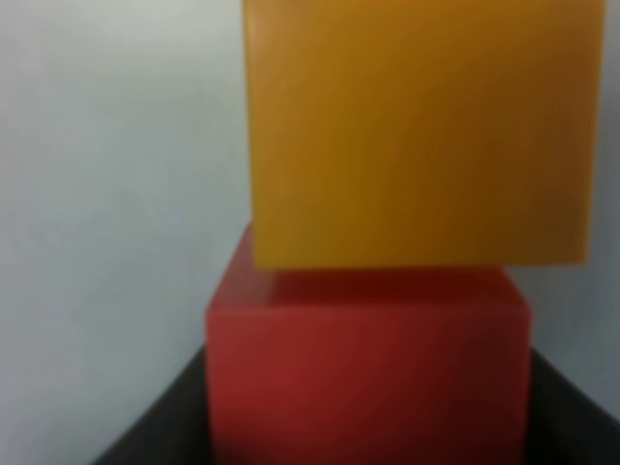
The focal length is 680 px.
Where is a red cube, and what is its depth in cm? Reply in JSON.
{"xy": [368, 369], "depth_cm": 9.0}
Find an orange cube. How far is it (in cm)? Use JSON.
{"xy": [418, 94], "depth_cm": 7.7}
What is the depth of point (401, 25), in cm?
7.6
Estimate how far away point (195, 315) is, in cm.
13.4
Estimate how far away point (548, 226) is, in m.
0.080
